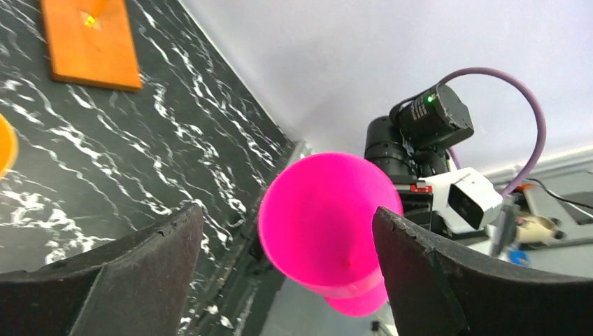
The scene depth at point (x=312, y=297) is 0.712 m.
The segment joining point (x=154, y=187) and point (x=312, y=297) has a length of 0.444 m.
Along the camera's viewing axis, point (x=95, y=83) is 0.455 m out.
The distance from point (x=95, y=83) to point (x=403, y=40) is 0.578 m.
As for point (x=403, y=40) and point (x=282, y=222), the farther away is point (x=403, y=40).
